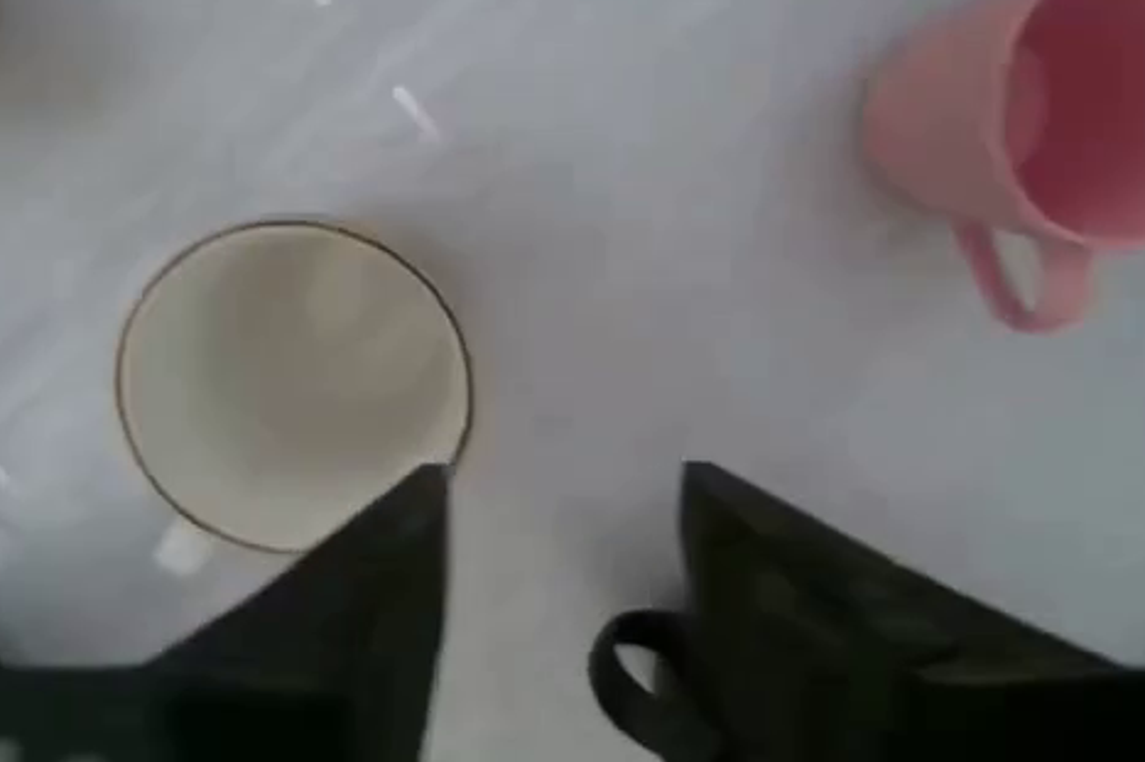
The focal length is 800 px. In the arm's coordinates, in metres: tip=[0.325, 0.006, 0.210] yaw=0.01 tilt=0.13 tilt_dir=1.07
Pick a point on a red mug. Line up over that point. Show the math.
Red mug: pixel (1075, 104)
Going straight down, the gripper lands at: (494, 277)
Offset right in the image ≈ 0.211 m
Offset up in the image ≈ 0.065 m
Image right, in the arm's axes = (cos(yaw), sin(yaw)) = (cos(0.01), sin(0.01)) = (1.000, 0.010)
Image up, in the arm's axes = (-sin(yaw), cos(yaw)) = (-0.010, 1.000)
Move = offset right * image right + offset up * image up = 0.211 * (1.000, 0.010) + 0.065 * (-0.010, 1.000) = (0.210, 0.067) m
Target = tip + move = (0.325, 0.006) + (0.210, 0.067) = (0.535, 0.073) m
Distance to move = sqrt(0.210^2 + 0.067^2) = 0.220 m
Lined up before the move (within 0.02 m)? 0.220 >= 0.02, so no
